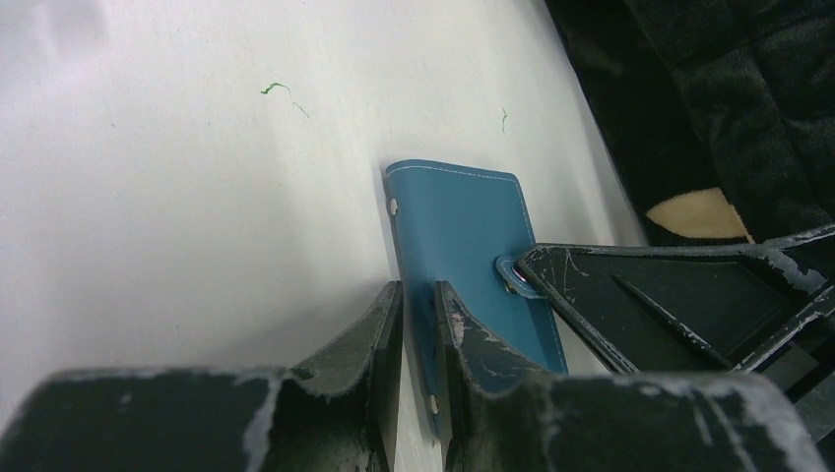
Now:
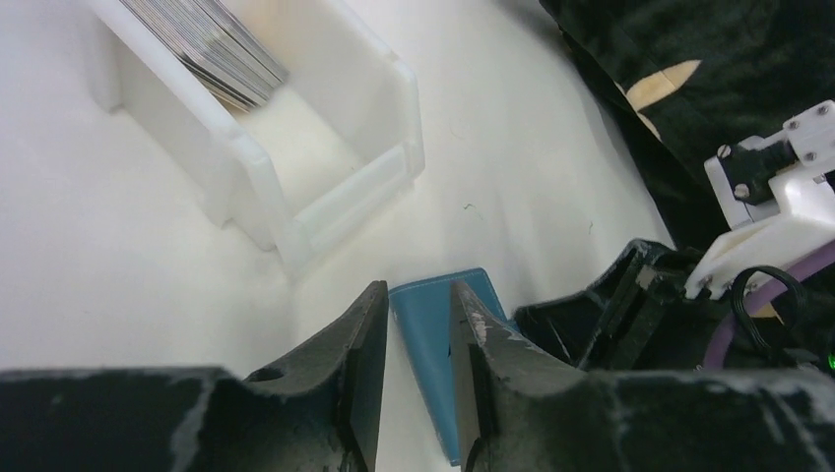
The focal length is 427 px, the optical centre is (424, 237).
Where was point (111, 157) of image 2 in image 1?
out of view
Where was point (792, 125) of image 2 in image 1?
moved
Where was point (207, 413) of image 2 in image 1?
on the gripper
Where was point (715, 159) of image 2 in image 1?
moved
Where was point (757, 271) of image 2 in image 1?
moved
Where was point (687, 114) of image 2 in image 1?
out of view
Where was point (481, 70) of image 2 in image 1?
out of view
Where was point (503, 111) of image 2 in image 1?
out of view
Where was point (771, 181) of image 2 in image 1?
moved
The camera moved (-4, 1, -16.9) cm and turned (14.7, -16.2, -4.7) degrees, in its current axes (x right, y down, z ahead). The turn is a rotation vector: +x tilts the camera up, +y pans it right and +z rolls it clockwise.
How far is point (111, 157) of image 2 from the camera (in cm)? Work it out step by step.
In image 1: out of view, so can't triangulate
Depth ≈ 22.4 cm
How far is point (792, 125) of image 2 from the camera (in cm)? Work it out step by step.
In image 1: it moved, so can't triangulate
Depth ≈ 16.9 cm
